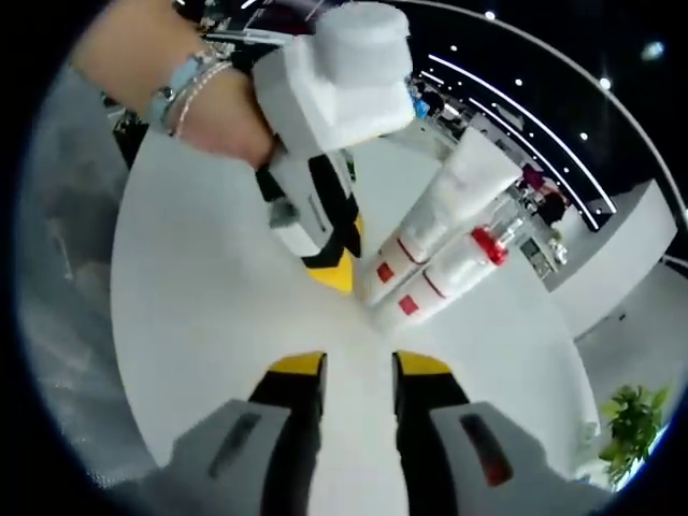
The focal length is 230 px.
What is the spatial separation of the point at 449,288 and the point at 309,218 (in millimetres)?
111

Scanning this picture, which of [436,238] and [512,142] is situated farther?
[512,142]

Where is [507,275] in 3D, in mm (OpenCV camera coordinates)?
(435, 64, 538)

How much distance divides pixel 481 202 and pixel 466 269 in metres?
0.06

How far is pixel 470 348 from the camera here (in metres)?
0.27

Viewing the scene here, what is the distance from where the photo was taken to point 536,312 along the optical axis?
1.724 feet

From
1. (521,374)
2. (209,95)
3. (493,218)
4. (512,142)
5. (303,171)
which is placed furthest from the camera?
(512,142)

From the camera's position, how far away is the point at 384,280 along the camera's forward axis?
0.19 meters

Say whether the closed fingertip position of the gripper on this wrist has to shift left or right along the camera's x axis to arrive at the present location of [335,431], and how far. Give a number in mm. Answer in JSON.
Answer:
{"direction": "left", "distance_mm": 27}

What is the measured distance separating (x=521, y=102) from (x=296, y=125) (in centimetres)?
519.8

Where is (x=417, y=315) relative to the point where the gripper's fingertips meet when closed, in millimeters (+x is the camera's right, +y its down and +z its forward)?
(40, -4, 51)

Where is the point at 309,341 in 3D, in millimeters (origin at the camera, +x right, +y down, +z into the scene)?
(-39, 73, 176)

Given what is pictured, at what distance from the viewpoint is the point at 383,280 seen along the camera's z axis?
19.4 cm

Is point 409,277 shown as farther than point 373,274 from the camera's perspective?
No

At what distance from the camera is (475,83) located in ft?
10.76

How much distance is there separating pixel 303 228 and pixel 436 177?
0.13m

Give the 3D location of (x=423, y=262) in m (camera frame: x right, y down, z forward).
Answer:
(0.052, 0.007, 0.169)

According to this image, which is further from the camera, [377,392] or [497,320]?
[497,320]

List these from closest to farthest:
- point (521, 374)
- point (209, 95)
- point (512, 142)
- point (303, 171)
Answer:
1. point (209, 95)
2. point (303, 171)
3. point (521, 374)
4. point (512, 142)

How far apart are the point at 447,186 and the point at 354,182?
0.24 meters

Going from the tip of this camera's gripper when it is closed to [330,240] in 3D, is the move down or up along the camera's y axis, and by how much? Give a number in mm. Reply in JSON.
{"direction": "up", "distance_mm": 65}

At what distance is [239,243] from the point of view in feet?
0.65

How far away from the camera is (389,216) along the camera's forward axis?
0.37 m

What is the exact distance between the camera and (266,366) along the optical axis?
0.14 metres

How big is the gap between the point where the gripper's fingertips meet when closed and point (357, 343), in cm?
7.5

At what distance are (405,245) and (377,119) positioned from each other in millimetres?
107

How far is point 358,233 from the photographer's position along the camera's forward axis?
20.7 cm
